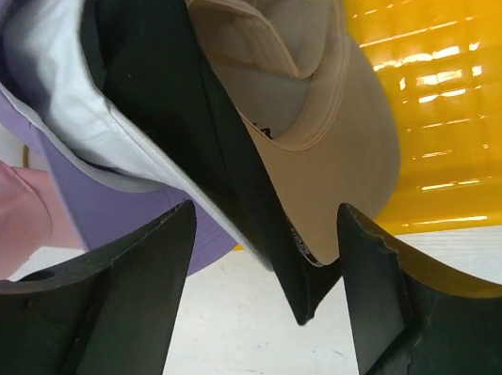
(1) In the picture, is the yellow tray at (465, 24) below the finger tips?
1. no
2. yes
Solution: 1. no
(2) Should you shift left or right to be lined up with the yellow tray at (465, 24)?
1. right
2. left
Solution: 1. right
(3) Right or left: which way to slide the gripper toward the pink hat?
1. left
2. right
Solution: 1. left
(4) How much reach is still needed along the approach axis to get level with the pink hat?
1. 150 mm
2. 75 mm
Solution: 2. 75 mm
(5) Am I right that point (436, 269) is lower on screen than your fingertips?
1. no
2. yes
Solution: 2. yes
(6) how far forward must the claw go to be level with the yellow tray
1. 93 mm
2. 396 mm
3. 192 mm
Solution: 3. 192 mm
